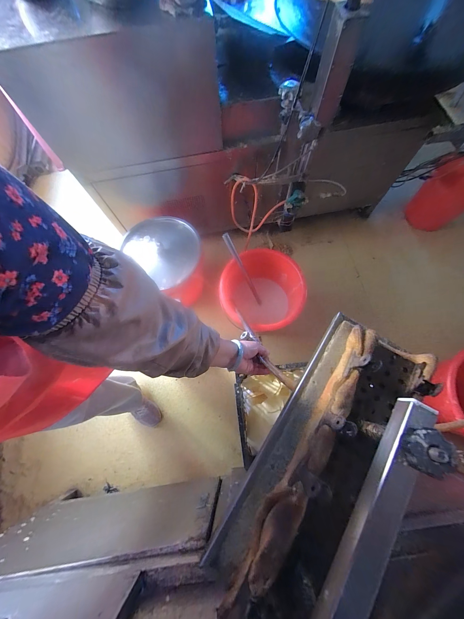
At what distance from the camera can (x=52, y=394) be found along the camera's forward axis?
19.69 inches

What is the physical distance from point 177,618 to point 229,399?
0.65 meters

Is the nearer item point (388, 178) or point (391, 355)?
point (391, 355)

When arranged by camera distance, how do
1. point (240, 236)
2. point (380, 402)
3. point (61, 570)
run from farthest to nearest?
1. point (240, 236)
2. point (61, 570)
3. point (380, 402)

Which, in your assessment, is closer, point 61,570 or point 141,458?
point 61,570

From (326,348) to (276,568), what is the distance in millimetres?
280

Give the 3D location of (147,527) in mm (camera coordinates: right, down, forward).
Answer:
(-209, 541, 559)

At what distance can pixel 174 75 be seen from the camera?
1.840 ft

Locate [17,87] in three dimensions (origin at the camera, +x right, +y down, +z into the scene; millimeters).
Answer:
(-543, -563, 572)

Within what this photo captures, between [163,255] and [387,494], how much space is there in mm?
931

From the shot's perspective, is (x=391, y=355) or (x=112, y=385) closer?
(x=391, y=355)

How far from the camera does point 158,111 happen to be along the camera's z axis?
65.1cm

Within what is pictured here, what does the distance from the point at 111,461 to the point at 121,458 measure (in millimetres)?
42

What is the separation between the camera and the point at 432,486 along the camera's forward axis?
568mm

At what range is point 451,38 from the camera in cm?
102.0

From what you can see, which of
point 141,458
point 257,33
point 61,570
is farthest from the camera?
point 141,458

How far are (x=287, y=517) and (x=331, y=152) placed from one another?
118.4 cm

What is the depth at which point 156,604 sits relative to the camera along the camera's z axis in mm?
399

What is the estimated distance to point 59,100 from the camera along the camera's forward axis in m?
0.61

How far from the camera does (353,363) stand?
0.31 metres

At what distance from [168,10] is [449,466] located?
90.0 cm

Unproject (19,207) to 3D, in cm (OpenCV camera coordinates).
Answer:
(-12.2, -5.9, 13.0)

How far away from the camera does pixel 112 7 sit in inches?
20.51
